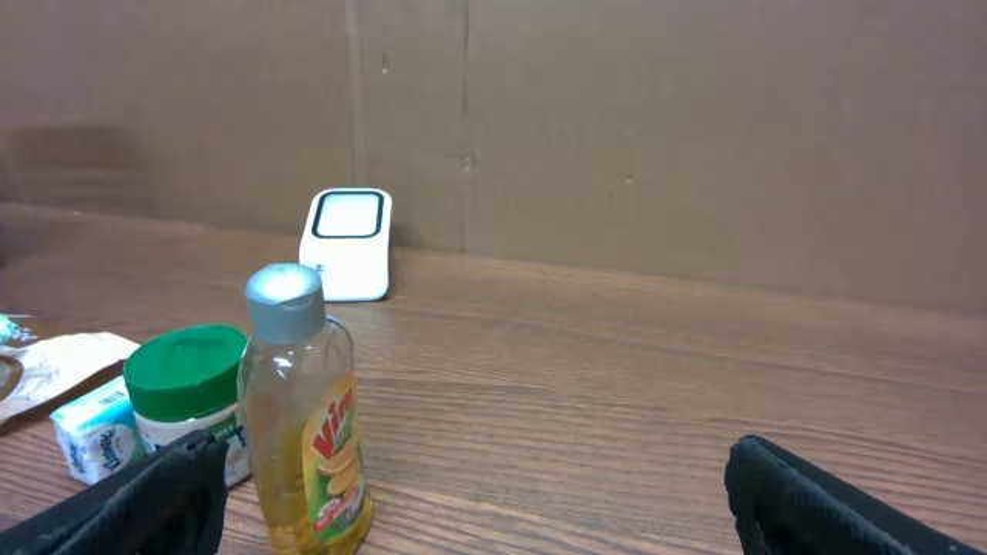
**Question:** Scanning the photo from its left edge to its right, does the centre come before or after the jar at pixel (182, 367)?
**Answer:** after

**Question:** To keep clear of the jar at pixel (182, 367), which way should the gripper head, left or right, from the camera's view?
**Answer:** right

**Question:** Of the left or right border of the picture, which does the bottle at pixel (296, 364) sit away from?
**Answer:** right

